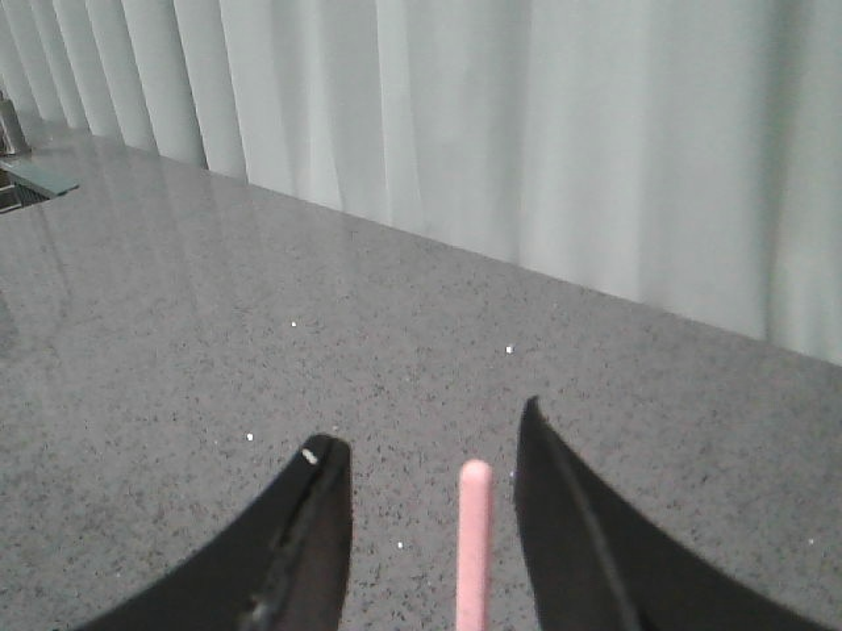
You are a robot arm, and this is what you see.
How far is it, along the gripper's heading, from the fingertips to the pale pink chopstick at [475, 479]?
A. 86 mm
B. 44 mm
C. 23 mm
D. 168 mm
B.
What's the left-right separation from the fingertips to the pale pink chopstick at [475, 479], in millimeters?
12 mm right
